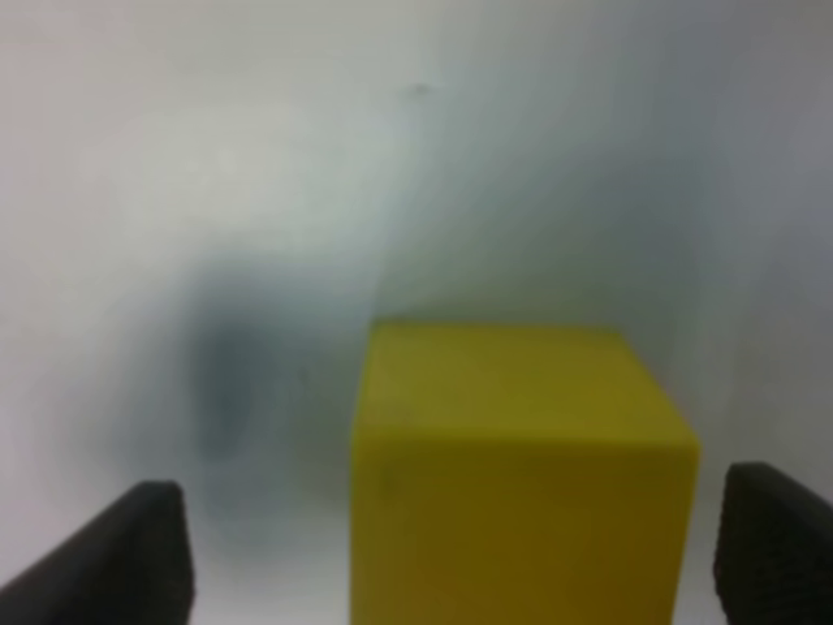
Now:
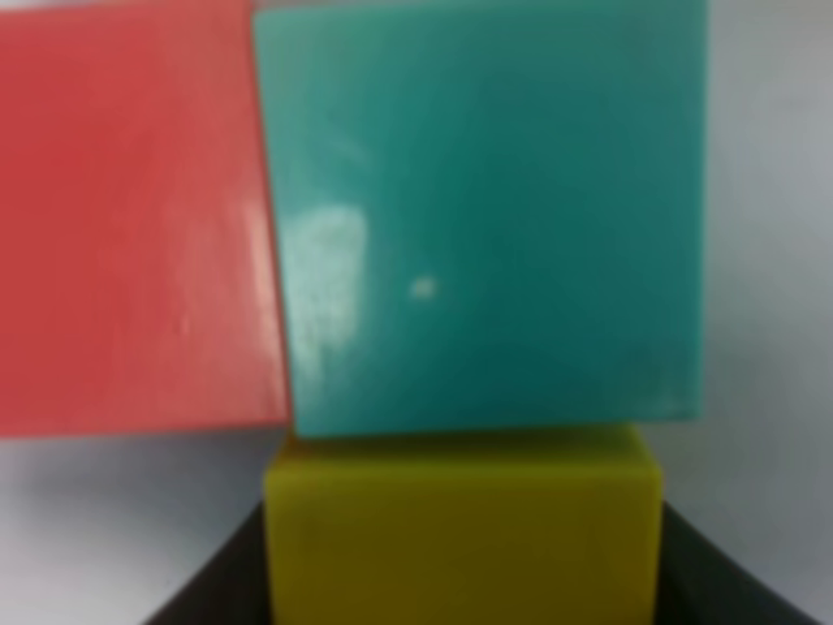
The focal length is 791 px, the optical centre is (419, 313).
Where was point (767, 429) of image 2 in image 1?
out of view
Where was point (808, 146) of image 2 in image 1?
out of view
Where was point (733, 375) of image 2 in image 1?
out of view
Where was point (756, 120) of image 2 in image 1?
out of view
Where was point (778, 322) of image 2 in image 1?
out of view
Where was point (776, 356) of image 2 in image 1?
out of view
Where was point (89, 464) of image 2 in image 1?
out of view
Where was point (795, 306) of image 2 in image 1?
out of view
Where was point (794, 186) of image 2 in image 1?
out of view
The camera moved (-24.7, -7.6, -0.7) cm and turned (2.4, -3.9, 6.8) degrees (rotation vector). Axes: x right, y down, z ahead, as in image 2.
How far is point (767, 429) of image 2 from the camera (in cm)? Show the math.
In image 1: out of view, so can't triangulate
Depth by eye ≈ 12.6 cm
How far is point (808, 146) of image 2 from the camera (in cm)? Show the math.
In image 1: out of view, so can't triangulate
Depth by eye ≈ 11.8 cm
